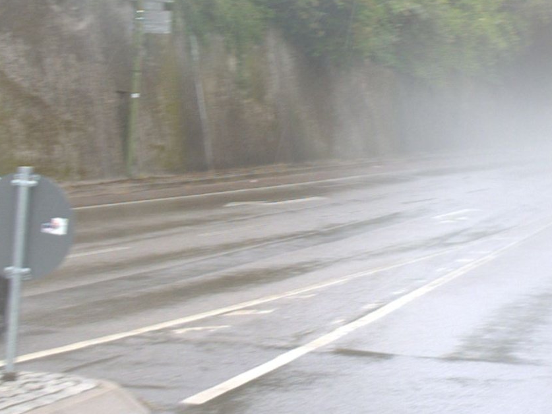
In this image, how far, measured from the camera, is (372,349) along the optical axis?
16.2 meters

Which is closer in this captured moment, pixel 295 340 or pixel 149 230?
pixel 295 340

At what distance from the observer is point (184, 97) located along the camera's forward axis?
42.9 meters

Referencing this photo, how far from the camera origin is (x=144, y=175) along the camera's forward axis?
129ft

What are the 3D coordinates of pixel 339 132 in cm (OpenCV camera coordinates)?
(152, -175, 5357)

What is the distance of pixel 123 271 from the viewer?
22.5 meters

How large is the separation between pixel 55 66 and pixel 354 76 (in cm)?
1976

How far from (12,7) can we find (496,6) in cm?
3178

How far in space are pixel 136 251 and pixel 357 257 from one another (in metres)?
2.54

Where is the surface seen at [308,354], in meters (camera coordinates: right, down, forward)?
(0.23, 1.03, 15.82)

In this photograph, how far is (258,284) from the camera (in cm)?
2156

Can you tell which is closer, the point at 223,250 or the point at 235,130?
the point at 223,250

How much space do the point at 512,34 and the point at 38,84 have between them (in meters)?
32.0

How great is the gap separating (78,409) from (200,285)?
9.57 metres

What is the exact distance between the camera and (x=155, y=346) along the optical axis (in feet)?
52.6

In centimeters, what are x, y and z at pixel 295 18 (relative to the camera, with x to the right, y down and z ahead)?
(46, -428, 5165)

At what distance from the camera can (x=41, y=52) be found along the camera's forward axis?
3636 centimetres

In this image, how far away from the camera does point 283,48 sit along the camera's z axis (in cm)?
4996

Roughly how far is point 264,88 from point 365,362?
3270 cm

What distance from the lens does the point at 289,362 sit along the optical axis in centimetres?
1544

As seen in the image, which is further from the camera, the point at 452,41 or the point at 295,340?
the point at 452,41

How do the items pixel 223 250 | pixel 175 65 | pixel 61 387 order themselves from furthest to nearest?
1. pixel 175 65
2. pixel 223 250
3. pixel 61 387

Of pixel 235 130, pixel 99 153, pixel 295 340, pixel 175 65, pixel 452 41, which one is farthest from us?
pixel 452 41
